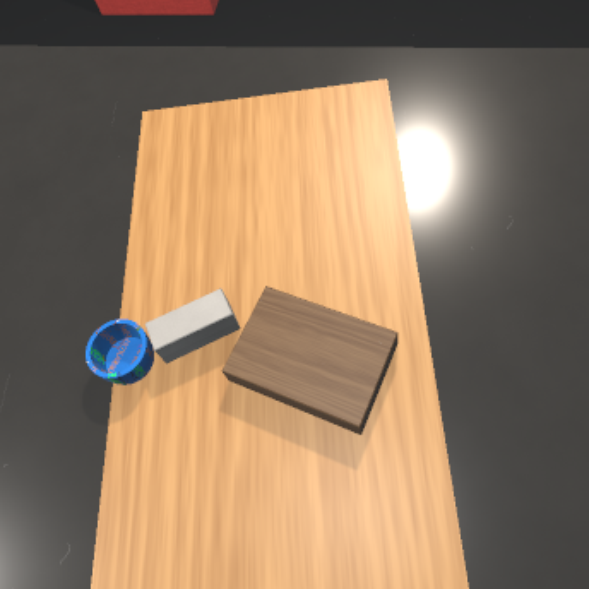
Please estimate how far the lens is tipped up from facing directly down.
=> 28 deg
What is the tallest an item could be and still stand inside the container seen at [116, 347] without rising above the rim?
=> 0.023 m
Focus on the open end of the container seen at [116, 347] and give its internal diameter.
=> 0.042 m
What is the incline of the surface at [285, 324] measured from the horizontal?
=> 0 deg
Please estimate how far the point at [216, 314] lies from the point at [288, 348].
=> 0.063 m
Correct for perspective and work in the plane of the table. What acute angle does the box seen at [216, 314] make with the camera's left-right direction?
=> 24 deg
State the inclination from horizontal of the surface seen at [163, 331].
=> 0 deg
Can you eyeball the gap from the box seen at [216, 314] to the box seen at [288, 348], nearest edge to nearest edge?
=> 0.011 m
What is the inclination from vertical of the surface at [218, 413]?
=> 90 deg
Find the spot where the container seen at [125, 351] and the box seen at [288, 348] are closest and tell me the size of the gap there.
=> 0.063 m
